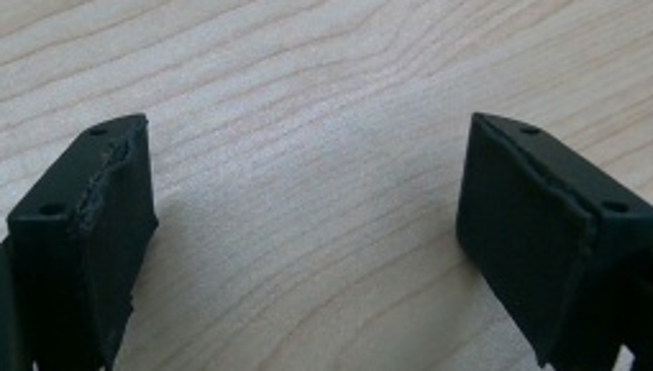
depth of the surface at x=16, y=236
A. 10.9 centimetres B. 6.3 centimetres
B.
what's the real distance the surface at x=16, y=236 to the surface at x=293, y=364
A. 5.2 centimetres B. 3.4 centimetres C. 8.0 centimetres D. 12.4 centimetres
A.
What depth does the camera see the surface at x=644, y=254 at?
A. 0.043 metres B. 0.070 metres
B.
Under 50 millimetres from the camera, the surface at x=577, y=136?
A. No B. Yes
A.
